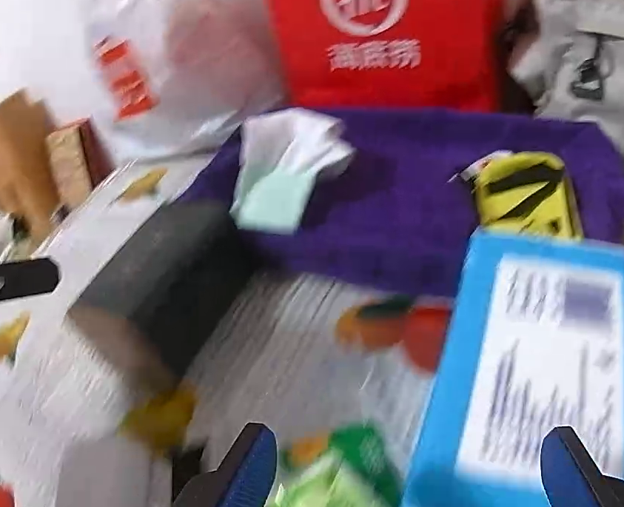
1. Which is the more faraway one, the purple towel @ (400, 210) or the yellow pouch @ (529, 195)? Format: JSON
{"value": "purple towel"}
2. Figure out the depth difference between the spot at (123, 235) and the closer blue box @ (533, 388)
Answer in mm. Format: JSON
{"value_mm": 297}
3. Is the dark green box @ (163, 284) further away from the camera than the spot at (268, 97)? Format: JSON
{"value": false}
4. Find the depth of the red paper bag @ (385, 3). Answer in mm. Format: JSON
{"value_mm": 385}
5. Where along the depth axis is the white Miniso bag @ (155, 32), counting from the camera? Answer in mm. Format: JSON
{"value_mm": 421}
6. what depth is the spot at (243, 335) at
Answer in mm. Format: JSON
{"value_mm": 304}
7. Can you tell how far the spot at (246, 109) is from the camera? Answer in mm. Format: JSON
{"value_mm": 511}
